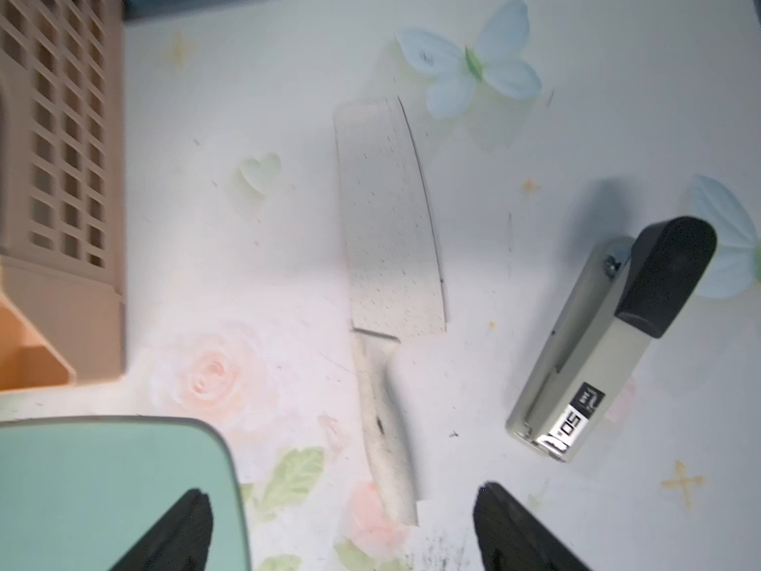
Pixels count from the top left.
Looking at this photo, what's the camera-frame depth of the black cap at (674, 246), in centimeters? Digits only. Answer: 18.7
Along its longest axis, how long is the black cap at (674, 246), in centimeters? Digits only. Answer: 6.6
